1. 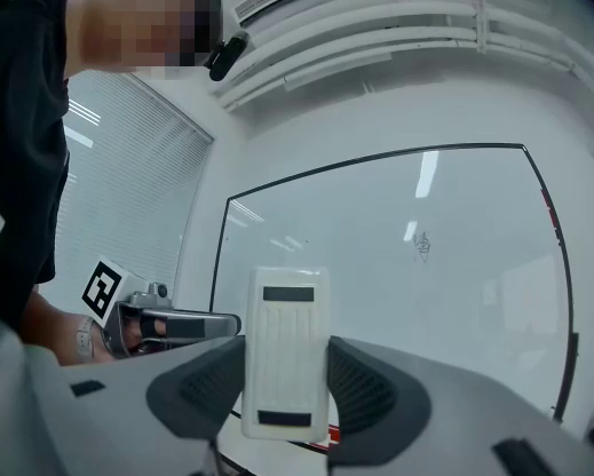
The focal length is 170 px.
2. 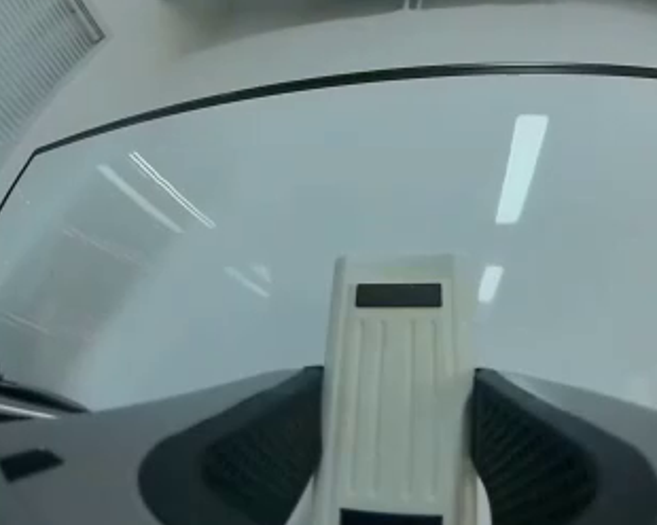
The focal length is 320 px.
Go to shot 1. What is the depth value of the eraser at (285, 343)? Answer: Seen from the camera, the eraser at (285, 343) lies at a depth of 98 millimetres.
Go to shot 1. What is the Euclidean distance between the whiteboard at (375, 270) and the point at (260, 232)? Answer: The actual distance between the whiteboard at (375, 270) and the point at (260, 232) is close to 409 millimetres.
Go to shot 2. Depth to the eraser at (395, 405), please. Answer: The eraser at (395, 405) is at a depth of 103 millimetres.
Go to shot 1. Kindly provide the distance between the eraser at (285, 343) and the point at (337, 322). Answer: The direct distance between the eraser at (285, 343) and the point at (337, 322) works out to 363 millimetres.
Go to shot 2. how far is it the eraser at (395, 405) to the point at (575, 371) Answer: The distance separating the eraser at (395, 405) and the point at (575, 371) is roughly 142 millimetres.
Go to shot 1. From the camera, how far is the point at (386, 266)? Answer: The z-distance from the camera to the point at (386, 266) is 406 millimetres.
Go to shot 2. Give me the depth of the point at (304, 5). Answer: The point at (304, 5) appears at a camera distance of 1225 millimetres.
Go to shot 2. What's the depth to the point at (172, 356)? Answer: Relative to the camera, the point at (172, 356) sits at a depth of 261 millimetres.
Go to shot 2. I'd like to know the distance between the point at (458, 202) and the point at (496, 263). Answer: From the point at (458, 202) to the point at (496, 263) it is 59 millimetres.
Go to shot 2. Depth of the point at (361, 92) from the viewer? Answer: Relative to the camera, the point at (361, 92) sits at a depth of 328 millimetres.
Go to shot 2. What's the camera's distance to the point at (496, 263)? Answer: The picture puts the point at (496, 263) at a depth of 205 millimetres.
